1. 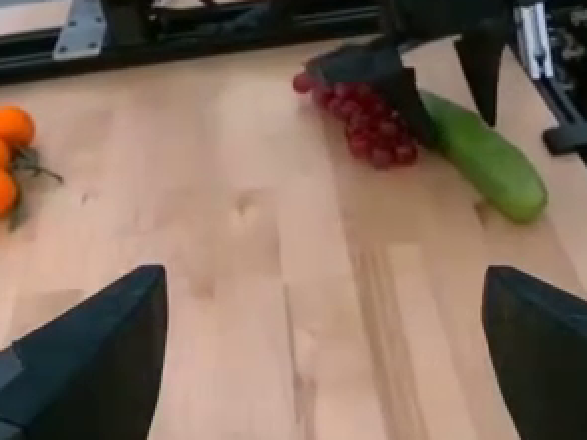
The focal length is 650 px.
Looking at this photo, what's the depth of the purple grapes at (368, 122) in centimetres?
50.4 cm, roughly.

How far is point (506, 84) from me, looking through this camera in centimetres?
It's 56.9 cm away.

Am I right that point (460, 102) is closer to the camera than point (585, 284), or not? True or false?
false

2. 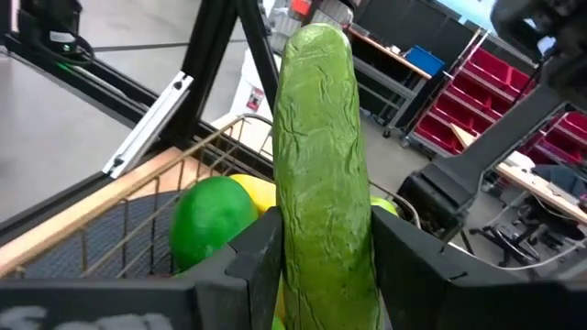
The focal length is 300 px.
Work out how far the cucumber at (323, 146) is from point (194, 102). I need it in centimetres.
My estimate is 32.7 cm.

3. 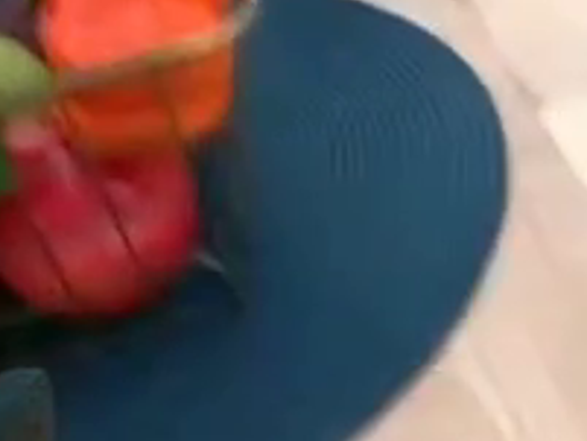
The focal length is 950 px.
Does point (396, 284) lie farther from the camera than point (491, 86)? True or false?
false

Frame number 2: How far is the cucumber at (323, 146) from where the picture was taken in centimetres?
Its depth is about 9.6 cm.

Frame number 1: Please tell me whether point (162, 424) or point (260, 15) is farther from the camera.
My answer is point (260, 15).

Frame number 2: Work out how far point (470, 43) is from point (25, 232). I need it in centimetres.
approx 420.2 cm

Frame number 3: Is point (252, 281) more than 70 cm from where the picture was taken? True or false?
false

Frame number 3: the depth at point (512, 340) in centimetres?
That's 31.8 cm.

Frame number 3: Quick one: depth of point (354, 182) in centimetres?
Point (354, 182) sits about 39.3 cm away.

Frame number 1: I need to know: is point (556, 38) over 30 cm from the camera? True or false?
true

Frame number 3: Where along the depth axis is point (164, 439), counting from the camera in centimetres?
Estimated at 31.2 cm.

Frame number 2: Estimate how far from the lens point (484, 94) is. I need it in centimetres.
It's roughly 346.2 cm from the lens.

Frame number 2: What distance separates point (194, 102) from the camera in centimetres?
Around 38.2 cm.

